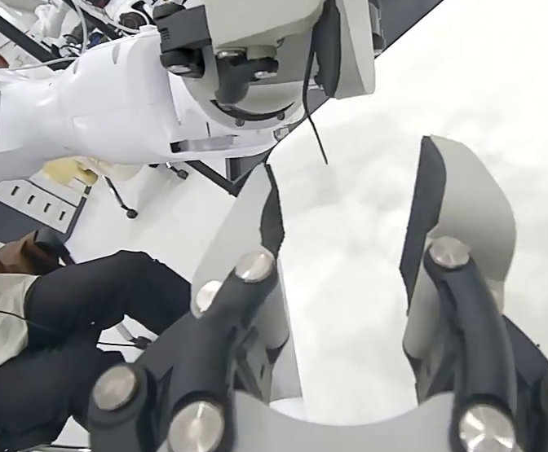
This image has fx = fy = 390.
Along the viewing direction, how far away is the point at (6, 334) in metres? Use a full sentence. The point at (6, 334) appears at a camera distance of 0.993 metres.
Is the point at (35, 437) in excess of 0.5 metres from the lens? Yes.
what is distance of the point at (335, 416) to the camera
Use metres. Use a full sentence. The distance from the camera to the point at (335, 416) is 0.269 metres.
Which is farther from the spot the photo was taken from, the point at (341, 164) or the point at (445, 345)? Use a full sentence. Between the point at (341, 164) and the point at (445, 345), the greater distance from the camera belongs to the point at (341, 164).
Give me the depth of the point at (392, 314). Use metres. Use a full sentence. The point at (392, 314) is at a depth of 0.269 metres.
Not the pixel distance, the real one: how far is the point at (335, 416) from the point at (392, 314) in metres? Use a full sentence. The vector from the point at (335, 416) to the point at (392, 314) has a length of 0.071 metres.
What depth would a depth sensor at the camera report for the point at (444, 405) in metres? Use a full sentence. The camera depth at the point at (444, 405) is 0.064 metres.
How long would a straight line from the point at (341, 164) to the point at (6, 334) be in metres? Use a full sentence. Between the point at (341, 164) and the point at (6, 334), the distance is 0.916 metres.
